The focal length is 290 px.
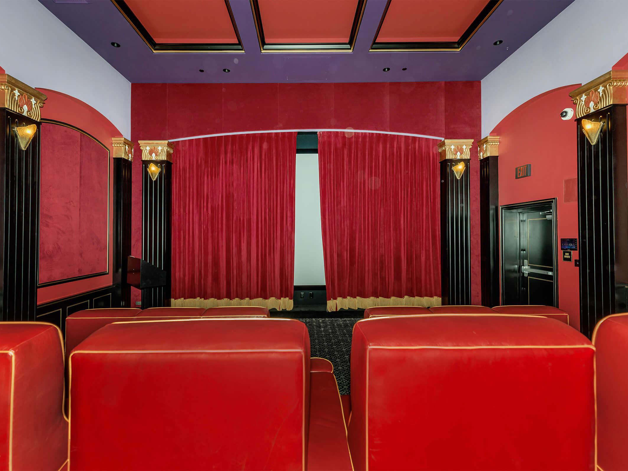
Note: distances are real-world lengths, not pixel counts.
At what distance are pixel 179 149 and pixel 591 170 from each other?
5.55 m

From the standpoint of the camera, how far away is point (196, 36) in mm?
3770

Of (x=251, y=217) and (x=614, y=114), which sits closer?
(x=614, y=114)

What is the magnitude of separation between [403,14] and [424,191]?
258 cm

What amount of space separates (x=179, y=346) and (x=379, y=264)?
447cm

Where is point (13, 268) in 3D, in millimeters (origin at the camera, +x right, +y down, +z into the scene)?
(-2970, 323, 2801)

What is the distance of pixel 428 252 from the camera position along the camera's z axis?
4999 mm

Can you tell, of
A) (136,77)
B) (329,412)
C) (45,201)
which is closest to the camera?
(329,412)

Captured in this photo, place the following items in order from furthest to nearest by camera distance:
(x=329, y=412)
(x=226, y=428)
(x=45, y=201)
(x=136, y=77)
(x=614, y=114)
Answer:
(x=136, y=77), (x=45, y=201), (x=614, y=114), (x=329, y=412), (x=226, y=428)

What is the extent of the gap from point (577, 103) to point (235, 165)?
457cm

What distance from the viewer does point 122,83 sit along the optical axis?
4506mm

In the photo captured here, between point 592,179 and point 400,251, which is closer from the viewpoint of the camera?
point 592,179

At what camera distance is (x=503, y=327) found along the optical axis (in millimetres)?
857

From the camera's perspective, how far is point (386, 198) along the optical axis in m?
5.00

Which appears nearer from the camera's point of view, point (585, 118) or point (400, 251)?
point (585, 118)

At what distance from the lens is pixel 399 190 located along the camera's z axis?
16.4 ft

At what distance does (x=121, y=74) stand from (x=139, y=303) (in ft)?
12.0

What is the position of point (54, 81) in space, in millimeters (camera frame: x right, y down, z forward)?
(-3026, -1800, 3320)

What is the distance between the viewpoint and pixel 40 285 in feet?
10.6

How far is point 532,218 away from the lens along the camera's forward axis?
4.07 m

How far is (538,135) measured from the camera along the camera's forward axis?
382cm

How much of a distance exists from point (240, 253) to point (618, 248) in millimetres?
4756

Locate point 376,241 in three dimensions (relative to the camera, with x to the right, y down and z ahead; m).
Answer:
(1.08, 0.11, 4.97)
